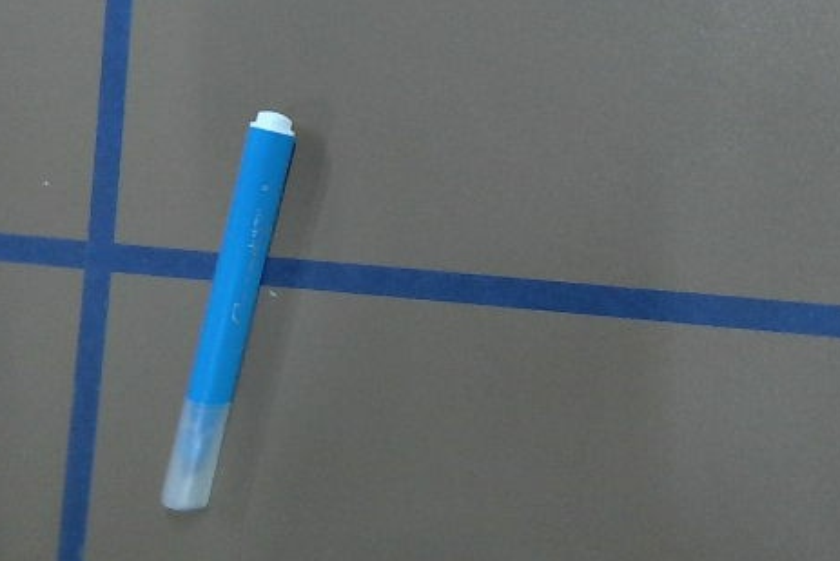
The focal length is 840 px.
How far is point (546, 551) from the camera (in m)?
0.27
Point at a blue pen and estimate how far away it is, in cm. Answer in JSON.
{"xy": [271, 140], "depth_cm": 27.5}
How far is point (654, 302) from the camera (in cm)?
27.0
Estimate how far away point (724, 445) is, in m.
0.27
